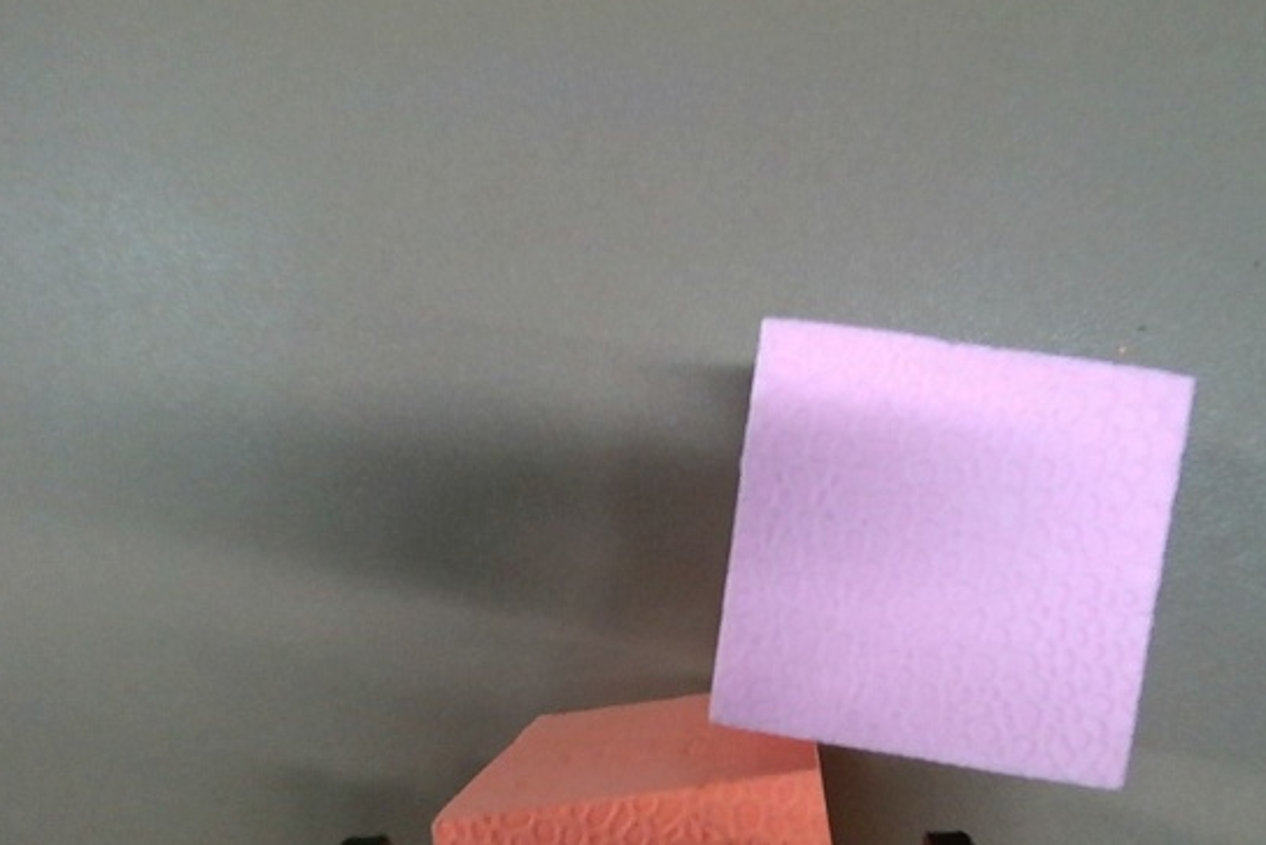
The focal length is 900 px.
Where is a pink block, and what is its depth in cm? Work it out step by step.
Pixel: (955, 503)
Edge pixels: (735, 519), (1156, 583)
Span in pixels = sqrt((1156 - 735)^2 + (583 - 519)^2) = 426 px
Actual span: about 5.9 cm
Distance from the camera = focal length * actual span / span in pixels = 900 * 5.9 / 426 = 12.5 cm
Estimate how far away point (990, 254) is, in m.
0.182
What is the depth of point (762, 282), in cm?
18.6
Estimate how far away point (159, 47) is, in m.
0.192
